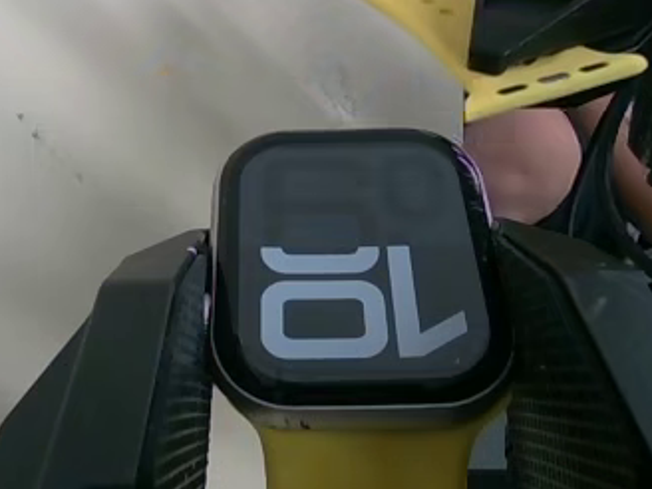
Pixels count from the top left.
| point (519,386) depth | 8.8cm |
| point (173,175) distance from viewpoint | 16.6cm |
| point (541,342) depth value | 8.1cm |
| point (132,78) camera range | 16.7cm |
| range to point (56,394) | 6.7cm |
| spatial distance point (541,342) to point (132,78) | 11.6cm |
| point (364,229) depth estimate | 9.7cm |
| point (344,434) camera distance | 8.7cm |
